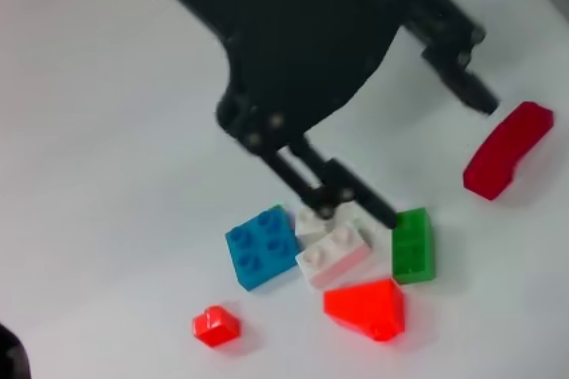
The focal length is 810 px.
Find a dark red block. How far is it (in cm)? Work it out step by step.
Pixel: (508, 150)
Endpoints: (474, 193), (539, 106)
Apparent size = sqrt((539 - 474)^2 + (193 - 106)^2) = 109 px
Actual size ≈ 4.9 cm
Depth = focal length * actual size / apparent size = 810 * 4.9 / 109 = 36.4 cm
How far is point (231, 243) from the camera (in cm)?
38.7
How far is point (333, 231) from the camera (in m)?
0.369
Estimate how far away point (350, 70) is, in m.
0.258
